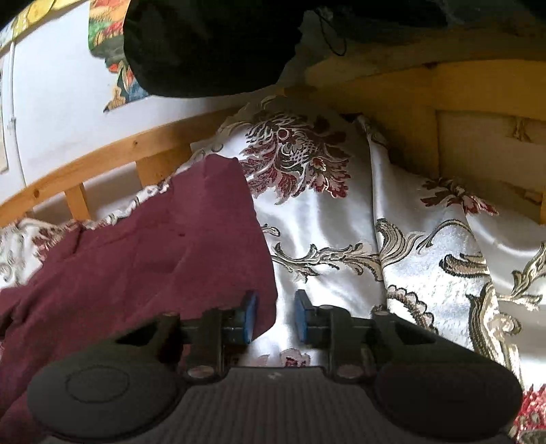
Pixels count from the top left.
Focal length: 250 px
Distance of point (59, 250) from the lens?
31 cm.
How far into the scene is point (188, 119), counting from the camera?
Depth: 44 cm.
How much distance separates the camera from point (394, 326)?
About 8 cm.
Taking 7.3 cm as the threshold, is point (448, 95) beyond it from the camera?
yes
